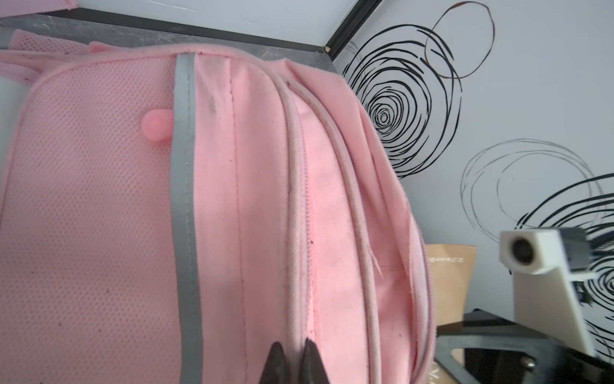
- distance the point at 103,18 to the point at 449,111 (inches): 23.9
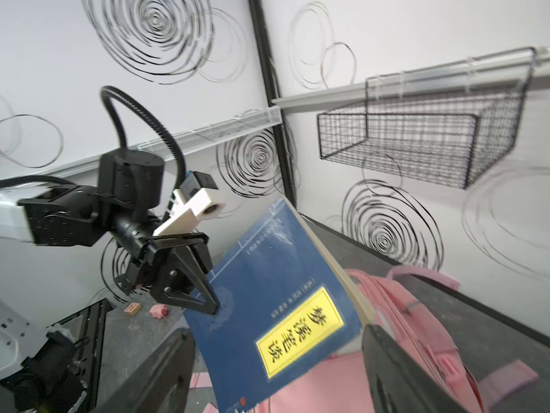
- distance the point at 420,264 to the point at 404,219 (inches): 4.6
